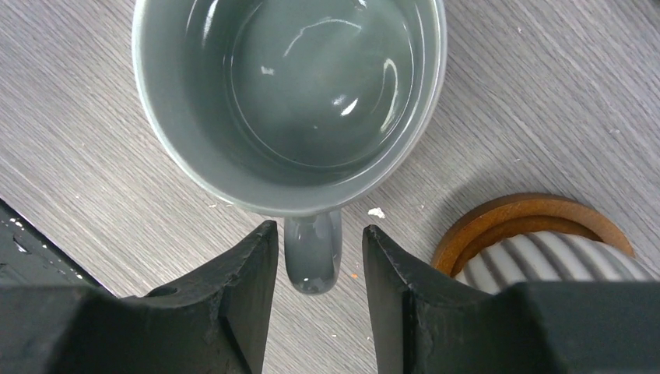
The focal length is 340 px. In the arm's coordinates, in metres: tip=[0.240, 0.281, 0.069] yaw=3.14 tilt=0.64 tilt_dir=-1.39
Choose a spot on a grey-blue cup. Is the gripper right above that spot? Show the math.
Grey-blue cup: pixel (289, 85)
Going straight down, the gripper lands at: (319, 231)
Offset right in the image ≈ -0.019 m
Offset up in the image ≈ 0.064 m
Image right, in the arm's axes = (cos(yaw), sin(yaw)) = (cos(3.14), sin(3.14)) = (-1.000, 0.002)
Image up, in the arm's axes = (-sin(yaw), cos(yaw)) = (-0.002, -1.000)
Move = offset right × image right + offset up × image up = -0.019 × (-1.000, 0.002) + 0.064 × (-0.002, -1.000) = (0.019, -0.064) m
New position = tip + move = (0.240, 0.281) + (0.019, -0.064) = (0.259, 0.217) m
Distance to move = √(0.019² + (-0.064)²) = 0.067 m
Lined up (within 0.02 m)? 0.067 ≥ 0.02, so no
